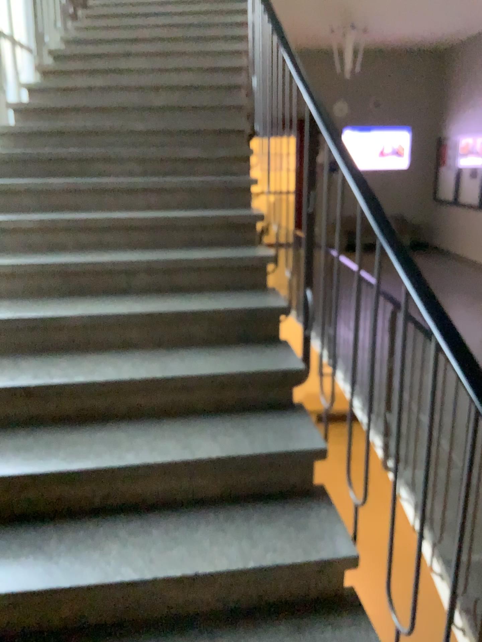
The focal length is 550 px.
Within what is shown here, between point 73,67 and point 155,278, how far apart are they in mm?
2575

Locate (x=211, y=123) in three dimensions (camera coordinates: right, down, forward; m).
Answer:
(-0.19, -1.25, 3.58)

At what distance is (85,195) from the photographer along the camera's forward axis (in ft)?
9.58

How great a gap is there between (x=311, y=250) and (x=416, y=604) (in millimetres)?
1073

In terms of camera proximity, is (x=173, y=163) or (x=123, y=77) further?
(x=123, y=77)

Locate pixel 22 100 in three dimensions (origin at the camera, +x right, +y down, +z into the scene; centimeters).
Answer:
(-147, -145, 370)

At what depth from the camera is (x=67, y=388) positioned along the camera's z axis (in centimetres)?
190

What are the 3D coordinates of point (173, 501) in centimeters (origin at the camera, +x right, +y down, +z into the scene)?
(-21, 60, 174)

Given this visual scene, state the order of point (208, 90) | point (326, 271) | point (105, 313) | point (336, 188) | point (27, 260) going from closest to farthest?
1. point (336, 188)
2. point (326, 271)
3. point (105, 313)
4. point (27, 260)
5. point (208, 90)

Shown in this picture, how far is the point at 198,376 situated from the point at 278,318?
47 centimetres

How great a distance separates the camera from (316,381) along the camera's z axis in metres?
1.86

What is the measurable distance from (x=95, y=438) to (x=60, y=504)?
224 mm

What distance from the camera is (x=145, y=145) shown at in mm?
3363

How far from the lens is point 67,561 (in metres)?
1.47

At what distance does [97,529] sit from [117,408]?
448 millimetres

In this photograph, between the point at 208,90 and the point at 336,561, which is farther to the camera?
the point at 208,90

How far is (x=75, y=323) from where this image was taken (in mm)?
2188

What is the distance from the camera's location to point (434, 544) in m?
1.57

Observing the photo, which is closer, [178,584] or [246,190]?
[178,584]

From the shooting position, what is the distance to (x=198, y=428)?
6.14 ft

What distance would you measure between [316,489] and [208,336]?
754 mm

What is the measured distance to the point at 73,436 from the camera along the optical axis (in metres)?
1.82

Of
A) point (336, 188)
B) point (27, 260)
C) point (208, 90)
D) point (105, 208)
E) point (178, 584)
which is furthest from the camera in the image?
point (208, 90)
